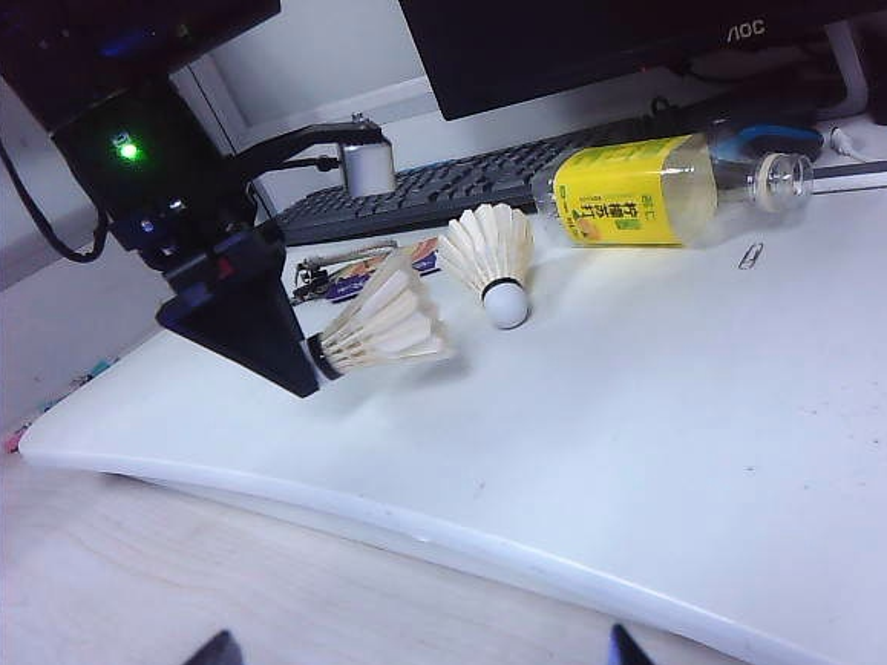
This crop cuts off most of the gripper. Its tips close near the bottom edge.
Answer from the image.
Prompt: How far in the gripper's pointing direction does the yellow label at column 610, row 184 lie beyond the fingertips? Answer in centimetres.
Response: 36.0 cm.

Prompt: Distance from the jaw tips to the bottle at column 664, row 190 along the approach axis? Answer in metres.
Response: 0.337 m.

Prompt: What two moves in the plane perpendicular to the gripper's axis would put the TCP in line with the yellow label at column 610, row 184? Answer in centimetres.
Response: 7.2 cm to the right, 4.7 cm down.

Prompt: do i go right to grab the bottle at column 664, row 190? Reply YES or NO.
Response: YES.

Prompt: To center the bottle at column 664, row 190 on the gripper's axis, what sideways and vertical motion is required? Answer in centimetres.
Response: 10.0 cm to the right, 4.3 cm down.

